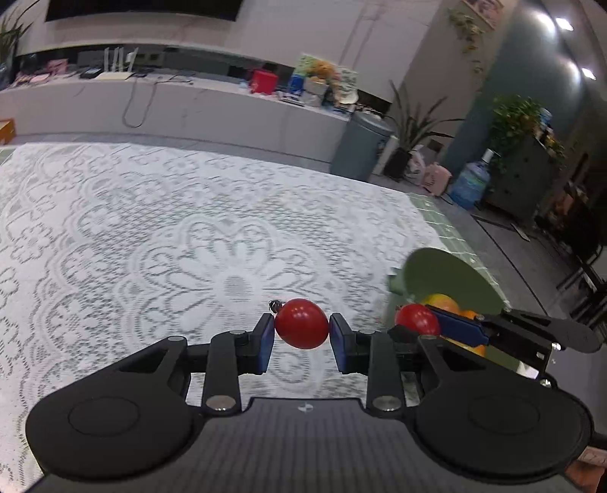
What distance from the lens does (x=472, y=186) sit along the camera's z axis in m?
2.063

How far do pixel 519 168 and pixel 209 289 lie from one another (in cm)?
300.3

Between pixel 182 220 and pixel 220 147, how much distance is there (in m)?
1.248

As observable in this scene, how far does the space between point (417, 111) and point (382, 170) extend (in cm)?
54.0

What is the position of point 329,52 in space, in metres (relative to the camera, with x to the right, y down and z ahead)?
(0.153, -1.235, 1.422)

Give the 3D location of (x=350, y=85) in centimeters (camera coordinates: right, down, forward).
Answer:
(29.1, -106.7, 155.8)

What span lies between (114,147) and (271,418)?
540 millimetres

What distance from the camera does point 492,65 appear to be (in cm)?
157.4

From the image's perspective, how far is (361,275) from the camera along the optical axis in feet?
1.250

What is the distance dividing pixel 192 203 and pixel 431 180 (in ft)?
6.865

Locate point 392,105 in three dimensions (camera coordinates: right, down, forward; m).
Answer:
(0.629, -1.067, 1.779)

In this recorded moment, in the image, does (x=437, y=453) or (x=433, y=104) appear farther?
(x=433, y=104)

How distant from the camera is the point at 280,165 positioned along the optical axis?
54.5cm

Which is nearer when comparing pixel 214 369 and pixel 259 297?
pixel 214 369

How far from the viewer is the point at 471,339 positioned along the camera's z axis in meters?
0.160

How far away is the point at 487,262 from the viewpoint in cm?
158.3

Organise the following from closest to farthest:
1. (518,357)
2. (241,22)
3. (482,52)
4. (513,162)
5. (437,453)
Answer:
(437,453), (518,357), (241,22), (482,52), (513,162)

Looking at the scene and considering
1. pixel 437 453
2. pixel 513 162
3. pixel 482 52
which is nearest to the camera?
pixel 437 453

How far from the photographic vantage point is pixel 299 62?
1428 millimetres

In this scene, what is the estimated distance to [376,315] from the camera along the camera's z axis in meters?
0.336

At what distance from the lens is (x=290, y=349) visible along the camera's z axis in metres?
0.264

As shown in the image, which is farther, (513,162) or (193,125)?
(513,162)

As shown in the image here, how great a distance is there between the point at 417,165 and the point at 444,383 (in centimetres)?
215.9
